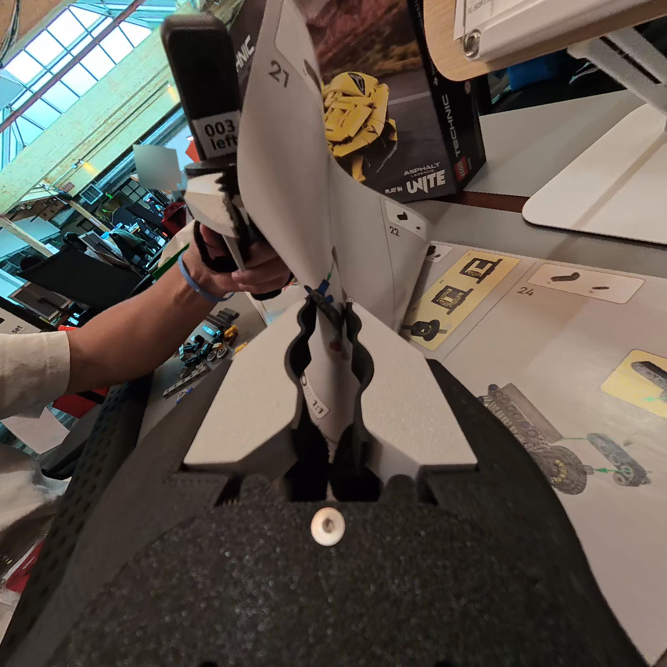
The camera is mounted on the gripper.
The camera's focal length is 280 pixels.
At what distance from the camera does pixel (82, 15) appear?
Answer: ~427.9cm
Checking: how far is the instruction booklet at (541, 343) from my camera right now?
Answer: ~16.9cm
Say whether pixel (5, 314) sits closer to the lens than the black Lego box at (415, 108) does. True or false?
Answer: false
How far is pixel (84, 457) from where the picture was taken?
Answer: ~38.3cm
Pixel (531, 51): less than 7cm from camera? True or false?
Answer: false
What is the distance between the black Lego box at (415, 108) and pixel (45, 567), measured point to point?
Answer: ~58.2cm
